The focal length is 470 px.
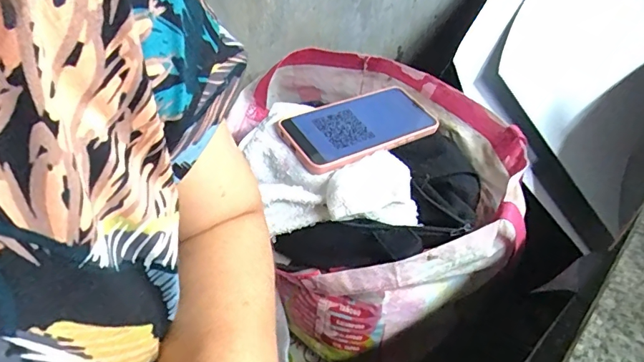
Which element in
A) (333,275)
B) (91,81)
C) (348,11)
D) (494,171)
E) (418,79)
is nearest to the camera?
(91,81)

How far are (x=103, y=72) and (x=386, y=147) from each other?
330 mm

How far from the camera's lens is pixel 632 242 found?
1.111ft

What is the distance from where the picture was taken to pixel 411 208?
428 millimetres

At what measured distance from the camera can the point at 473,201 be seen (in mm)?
461

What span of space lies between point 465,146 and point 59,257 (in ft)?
1.481

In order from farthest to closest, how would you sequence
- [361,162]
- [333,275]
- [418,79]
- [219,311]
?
[418,79]
[361,162]
[333,275]
[219,311]

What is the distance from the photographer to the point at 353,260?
404 millimetres

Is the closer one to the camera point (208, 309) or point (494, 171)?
point (208, 309)

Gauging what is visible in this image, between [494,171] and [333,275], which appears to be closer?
[333,275]

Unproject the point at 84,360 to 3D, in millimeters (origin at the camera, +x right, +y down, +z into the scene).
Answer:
(-100, 76, 199)

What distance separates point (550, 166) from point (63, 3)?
2.595ft

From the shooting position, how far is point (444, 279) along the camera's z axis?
1.409 feet

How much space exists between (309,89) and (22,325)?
0.495 metres

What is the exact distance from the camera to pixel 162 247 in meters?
0.220

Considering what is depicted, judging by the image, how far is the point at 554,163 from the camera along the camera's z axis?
0.794 m

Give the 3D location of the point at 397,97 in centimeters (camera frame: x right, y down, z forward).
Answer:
(8.8, -9.7, 55.0)

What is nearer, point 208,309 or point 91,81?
point 91,81

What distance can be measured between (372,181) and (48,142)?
0.309 metres

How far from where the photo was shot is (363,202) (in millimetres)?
410

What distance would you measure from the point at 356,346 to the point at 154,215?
29.1 centimetres

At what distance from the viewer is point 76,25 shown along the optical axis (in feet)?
0.585

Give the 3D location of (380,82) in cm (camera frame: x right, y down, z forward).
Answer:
(7.5, -12.6, 60.3)
